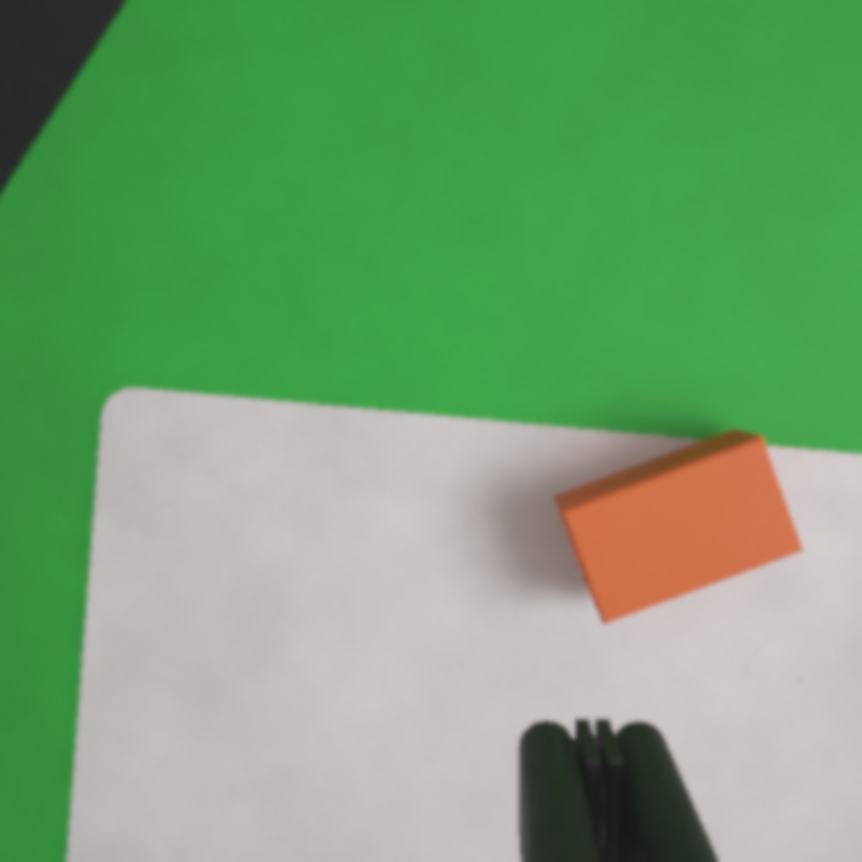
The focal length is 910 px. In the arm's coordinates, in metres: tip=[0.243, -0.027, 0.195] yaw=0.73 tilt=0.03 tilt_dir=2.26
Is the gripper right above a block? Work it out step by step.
Block: at (678, 523)
Where the gripper would land: (535, 565)
Error right in the picture ≈ 0.039 m
Error up in the picture ≈ 0.018 m
Picture right, in the arm's axes = (cos(yaw), sin(yaw)) = (cos(0.73), sin(0.73)) = (0.745, 0.667)
Picture up, in the arm's axes = (-sin(yaw), cos(yaw)) = (-0.667, 0.745)
Move = error right × picture right + error up × picture up = 0.039 × (0.745, 0.667) + 0.018 × (-0.667, 0.745) = (0.017, 0.039) m
New position = tip + move = (0.243, -0.027) + (0.017, 0.039) = (0.260, 0.012) m
Length of the move = √(0.017² + 0.039²) = 0.043 m
Lined up (within 0.02 m)? 0.043 ≥ 0.02, so no
